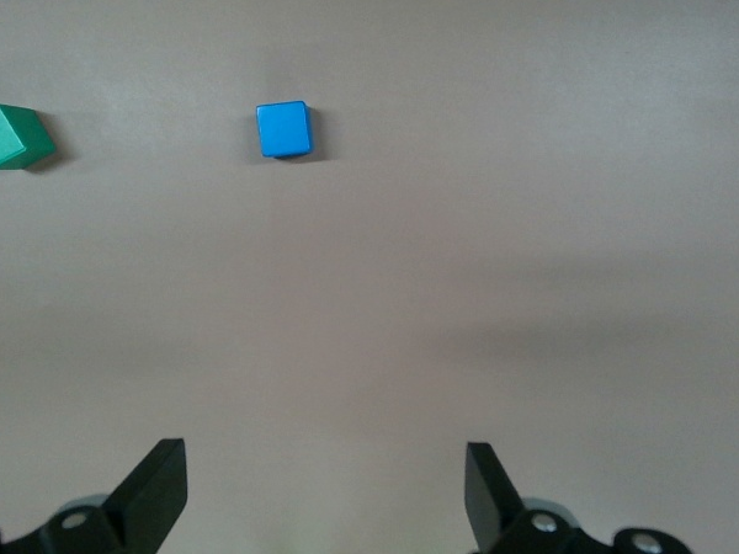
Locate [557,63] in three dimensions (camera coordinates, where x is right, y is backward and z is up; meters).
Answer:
(0.200, -0.509, 0.228)

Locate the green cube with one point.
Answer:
[9,136]

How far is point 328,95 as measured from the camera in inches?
20.19

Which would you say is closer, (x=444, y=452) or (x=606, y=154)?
(x=606, y=154)

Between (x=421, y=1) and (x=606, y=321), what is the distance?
41.9cm

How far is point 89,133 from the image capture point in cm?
51.6

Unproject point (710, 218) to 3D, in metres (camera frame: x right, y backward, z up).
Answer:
(0.391, -0.548, 0.067)

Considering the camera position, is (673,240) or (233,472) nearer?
(673,240)

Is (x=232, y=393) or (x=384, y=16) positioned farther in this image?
(x=232, y=393)

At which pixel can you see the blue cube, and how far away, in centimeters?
(285, 129), 47.2 centimeters

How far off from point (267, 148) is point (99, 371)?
0.353 metres

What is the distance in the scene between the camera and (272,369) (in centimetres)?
58.1

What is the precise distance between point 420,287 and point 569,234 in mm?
181

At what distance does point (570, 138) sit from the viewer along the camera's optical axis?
20.70 inches

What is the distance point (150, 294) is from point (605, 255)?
535 mm

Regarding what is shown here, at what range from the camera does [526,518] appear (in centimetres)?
10.7

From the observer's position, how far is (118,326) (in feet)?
1.856

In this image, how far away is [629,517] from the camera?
0.638 metres

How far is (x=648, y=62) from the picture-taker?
510mm
